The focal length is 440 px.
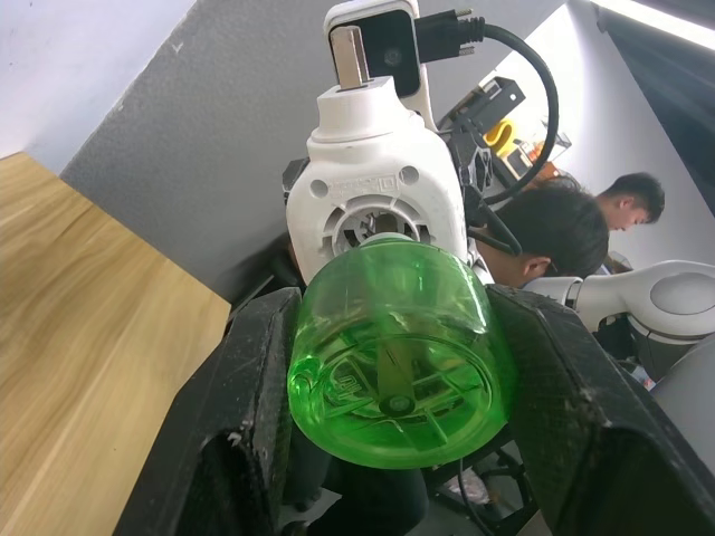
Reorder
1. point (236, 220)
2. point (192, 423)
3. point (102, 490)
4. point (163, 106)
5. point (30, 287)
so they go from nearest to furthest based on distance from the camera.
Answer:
point (192, 423) → point (102, 490) → point (30, 287) → point (163, 106) → point (236, 220)

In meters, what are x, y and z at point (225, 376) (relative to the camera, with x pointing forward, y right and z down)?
(0.065, -0.020, 0.017)

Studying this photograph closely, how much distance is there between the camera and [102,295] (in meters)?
0.431

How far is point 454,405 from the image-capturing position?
0.087m

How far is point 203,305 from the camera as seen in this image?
549 millimetres

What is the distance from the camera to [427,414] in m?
0.088

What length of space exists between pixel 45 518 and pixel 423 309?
0.317m

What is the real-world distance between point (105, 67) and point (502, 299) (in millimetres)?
589

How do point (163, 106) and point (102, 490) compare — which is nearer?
point (102, 490)

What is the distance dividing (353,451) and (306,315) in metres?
0.030

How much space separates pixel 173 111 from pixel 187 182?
0.410 ft

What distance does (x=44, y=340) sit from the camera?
0.352 meters

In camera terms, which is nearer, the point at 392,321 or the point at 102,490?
the point at 392,321

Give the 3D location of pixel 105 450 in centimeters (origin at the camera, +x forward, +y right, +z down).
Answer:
(32.9, -18.9, 14.1)

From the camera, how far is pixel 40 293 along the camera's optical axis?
37.9 cm

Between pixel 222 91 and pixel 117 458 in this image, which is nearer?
pixel 117 458

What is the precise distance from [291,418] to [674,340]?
11.17 inches

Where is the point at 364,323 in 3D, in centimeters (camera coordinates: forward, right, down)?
(8.1, 0.1, 1.1)

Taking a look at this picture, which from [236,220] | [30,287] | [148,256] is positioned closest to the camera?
[30,287]

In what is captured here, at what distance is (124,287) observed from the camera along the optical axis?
0.461m

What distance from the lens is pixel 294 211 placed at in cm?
13.0

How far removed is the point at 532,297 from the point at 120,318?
0.435 metres

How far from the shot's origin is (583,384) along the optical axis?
0.061m
